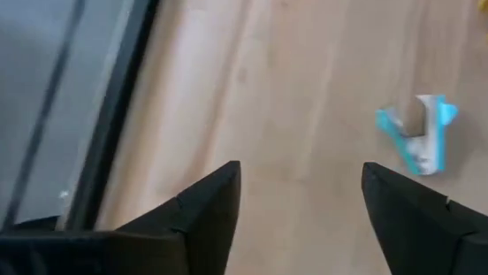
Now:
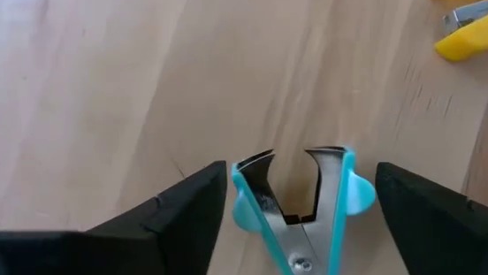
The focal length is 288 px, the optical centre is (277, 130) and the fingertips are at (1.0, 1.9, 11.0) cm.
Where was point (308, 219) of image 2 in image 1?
[421, 135]
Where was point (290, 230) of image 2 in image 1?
[412, 141]
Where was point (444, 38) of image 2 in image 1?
out of view
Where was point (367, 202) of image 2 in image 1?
[453, 116]
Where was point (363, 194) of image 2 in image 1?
[451, 113]
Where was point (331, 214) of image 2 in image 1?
[433, 129]
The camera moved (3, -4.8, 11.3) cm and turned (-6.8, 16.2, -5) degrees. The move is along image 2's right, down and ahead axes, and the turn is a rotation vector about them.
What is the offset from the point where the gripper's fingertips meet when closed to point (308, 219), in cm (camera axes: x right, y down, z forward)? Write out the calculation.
Same point in image 1: (421, 135)
Lens distortion: small
Without the rotation = (421, 135) rotated by (6.8, -16.2, 5) degrees = (330, 110)
Parallax in y = 110 − 219 = -109 px
Pixels from centre = 110 − 130 = -20 px
Depth = (focal length × move down − pixels from centre × move ahead) ÷ parallax = (288 × (-4.8) − (-20) × 11.3) ÷ (-109) = (-1382.4 − (-226)) ÷ (-109) = -1156.4 ÷ (-109) = 10.6 cm
Right of the camera = (x − centre x) × depth ÷ focal length = (308 − 277) × 10.6 ÷ 288 = 1.1 cm
Down from the camera = (y − centre y) × depth ÷ focal length = (219 − 130) × 10.6 ÷ 288 = 3.3 cm
Offset = (right, down, depth) − fingertips = (1.1, 3.3, 10.6) − (1.0, 1.9, 11.0) = (0.1, 1.4, -0.4) cm
Is that point where the fingertips would close? maybe
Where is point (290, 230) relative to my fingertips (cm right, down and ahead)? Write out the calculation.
Same point in image 1: (412, 141)
Lens distortion: small
Without the rotation = (412, 141) rotated by (6.8, -16.2, 5) degrees = (322, 114)
Parallax in y = 114 − 230 = -116 px
Pixels from centre = 114 − 130 = -16 px
Depth = (focal length × move down − pixels from centre × move ahead) ÷ parallax = (288 × (-4.8) − (-16) × 11.3) ÷ (-116) = (-1382.4 − (-180.8)) ÷ (-116) = -1201.6 ÷ (-116) = 10.4 cm
Right of the camera = (x − centre x) × depth ÷ focal length = (290 − 277) × 10.4 ÷ 288 = 0.5 cm
Down from the camera = (y − centre y) × depth ÷ focal length = (230 − 130) × 10.4 ÷ 288 = 3.6 cm
Offset = (right, down, depth) − fingertips = (0.5, 3.6, 10.4) − (1.0, 1.9, 11.0) = (-0.5, 1.7, -0.6) cm
Is that point where the fingertips would close? maybe
